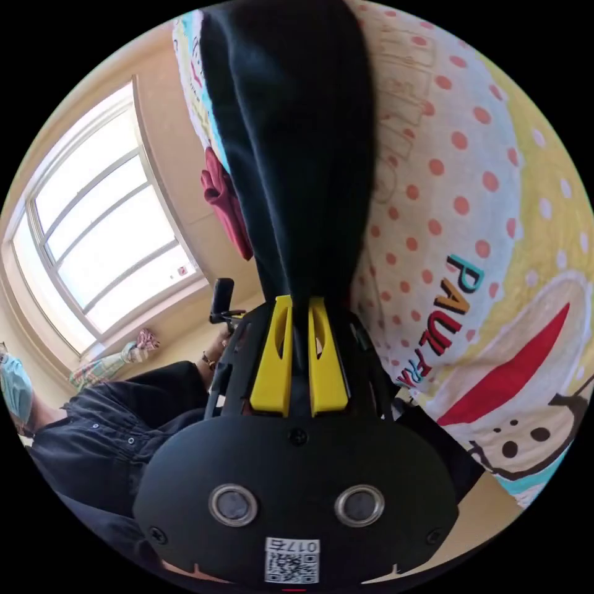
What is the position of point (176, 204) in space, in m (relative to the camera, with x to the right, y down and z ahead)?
(-0.880, -0.714, 0.964)

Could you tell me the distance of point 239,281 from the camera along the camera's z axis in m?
1.613

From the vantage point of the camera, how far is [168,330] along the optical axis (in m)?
1.520

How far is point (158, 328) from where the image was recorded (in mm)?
1441

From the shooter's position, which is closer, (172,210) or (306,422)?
(306,422)

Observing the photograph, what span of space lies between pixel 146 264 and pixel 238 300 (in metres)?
1.015

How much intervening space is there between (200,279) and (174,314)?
453 millimetres

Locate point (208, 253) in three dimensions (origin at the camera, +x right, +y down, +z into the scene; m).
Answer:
(-0.732, -0.403, 1.302)

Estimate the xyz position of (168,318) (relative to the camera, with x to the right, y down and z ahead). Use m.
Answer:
(-1.288, 0.177, 1.451)

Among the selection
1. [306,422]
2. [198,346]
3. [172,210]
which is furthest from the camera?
[198,346]

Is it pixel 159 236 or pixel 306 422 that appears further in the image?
pixel 159 236

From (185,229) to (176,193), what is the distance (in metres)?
0.287

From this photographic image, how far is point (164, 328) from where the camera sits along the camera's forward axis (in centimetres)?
148.2

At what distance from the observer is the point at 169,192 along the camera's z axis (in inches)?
35.01

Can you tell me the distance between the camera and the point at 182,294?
1443 millimetres

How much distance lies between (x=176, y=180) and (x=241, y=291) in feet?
3.785

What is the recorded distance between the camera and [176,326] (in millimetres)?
1541

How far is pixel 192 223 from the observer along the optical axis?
3.612 feet

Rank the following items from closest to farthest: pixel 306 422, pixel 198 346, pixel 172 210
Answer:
pixel 306 422 → pixel 172 210 → pixel 198 346

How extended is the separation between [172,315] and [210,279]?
22.34 inches

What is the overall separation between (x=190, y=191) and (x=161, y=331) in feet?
4.583

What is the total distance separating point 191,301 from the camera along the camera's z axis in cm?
148.8
